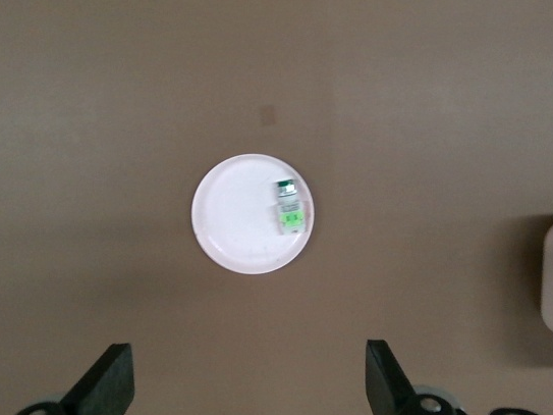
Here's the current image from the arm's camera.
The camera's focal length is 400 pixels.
Give the 3D distance separating the plate seen at x=234, y=230 and the spot at pixel x=271, y=308.
a) 284 millimetres b) 139 millimetres c) 1178 millimetres d) 578 millimetres
Answer:
b
How far are the spot at pixel x=331, y=164 and the spot at pixel x=546, y=290 from each other?
a) 380 millimetres b) 249 millimetres c) 889 millimetres d) 581 millimetres
Answer:
a
Say the depth of the plate seen at x=234, y=230.
a) 375 millimetres b) 620 millimetres c) 137 millimetres d) 227 millimetres
Answer:
b
Does the gap between the lens and the spot at pixel x=217, y=250 exceed 300 millimetres?
a) Yes b) No
Answer:
a
For this image, is the spot at pixel x=144, y=314 less than 400 millimetres away from the camera?
a) No b) Yes
Answer:
a
